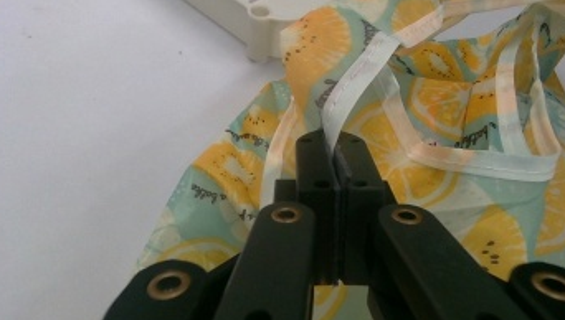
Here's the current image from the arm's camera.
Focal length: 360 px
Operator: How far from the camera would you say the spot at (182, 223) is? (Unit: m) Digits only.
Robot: 0.167
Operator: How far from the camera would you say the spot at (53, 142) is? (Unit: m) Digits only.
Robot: 0.214
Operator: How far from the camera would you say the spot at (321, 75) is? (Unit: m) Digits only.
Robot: 0.124
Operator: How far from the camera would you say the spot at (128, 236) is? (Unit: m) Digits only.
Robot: 0.187
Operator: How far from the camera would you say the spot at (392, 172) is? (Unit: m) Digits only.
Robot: 0.130
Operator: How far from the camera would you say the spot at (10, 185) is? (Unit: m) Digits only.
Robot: 0.196
